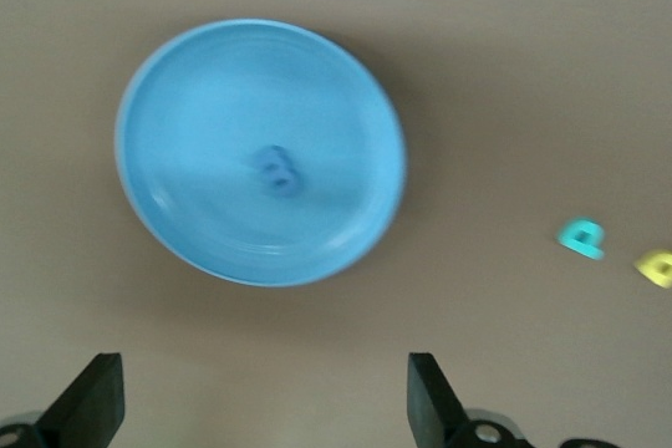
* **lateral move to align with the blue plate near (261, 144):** left by 15 mm
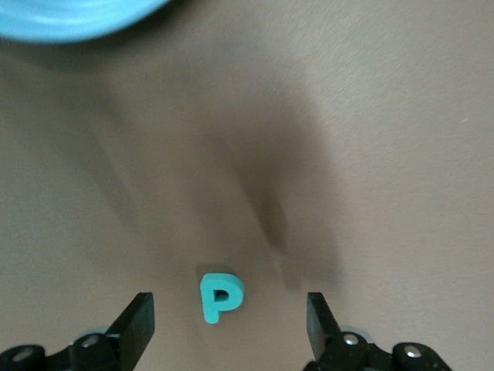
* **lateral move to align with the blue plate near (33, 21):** left by 84 mm
